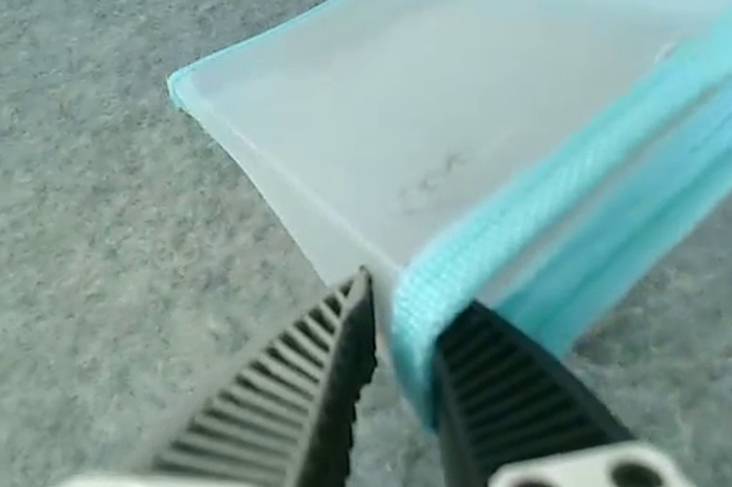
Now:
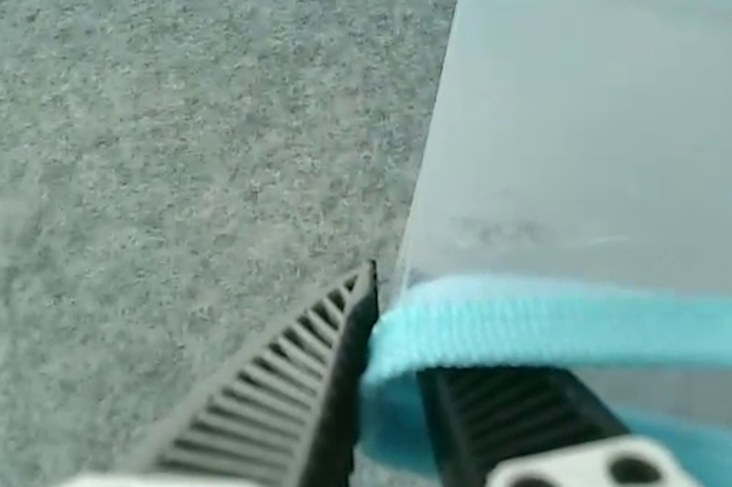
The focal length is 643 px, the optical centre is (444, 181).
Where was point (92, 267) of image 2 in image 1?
out of view
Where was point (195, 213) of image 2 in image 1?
[63, 282]
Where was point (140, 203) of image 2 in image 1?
[14, 287]
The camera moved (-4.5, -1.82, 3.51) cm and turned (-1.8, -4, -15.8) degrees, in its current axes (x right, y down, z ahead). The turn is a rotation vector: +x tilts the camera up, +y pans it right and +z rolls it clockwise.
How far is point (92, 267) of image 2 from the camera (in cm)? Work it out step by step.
Same point in image 1: out of view, so can't triangulate
Estimated depth ≈ 20.9 cm
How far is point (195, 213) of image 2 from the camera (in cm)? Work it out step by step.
Same point in image 1: (63, 282)
Lens distortion: small
With the camera's turn undone = (63, 282) rotated by (1.8, 4, 15.8) degrees = (112, 161)
Parallax in x = 112 - 195 = -83 px
Pixels from centre = 112 - 444 = -332 px
Depth = (focal length × move right - pixels from centre × move ahead) / parallax = (643 × (-4.5) - (-332) × 3.51) / (-83) = (-2893.5 - (-1165.32)) / (-83) = -1728.18 / (-83) = 20.8 cm
